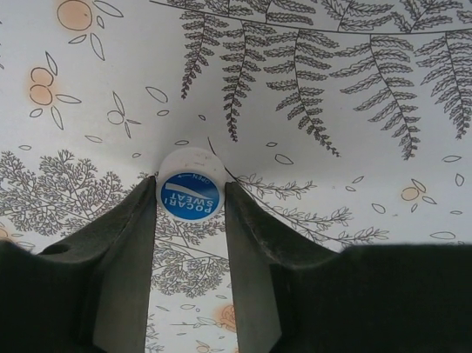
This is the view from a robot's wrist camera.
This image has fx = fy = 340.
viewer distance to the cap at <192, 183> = 5 inches
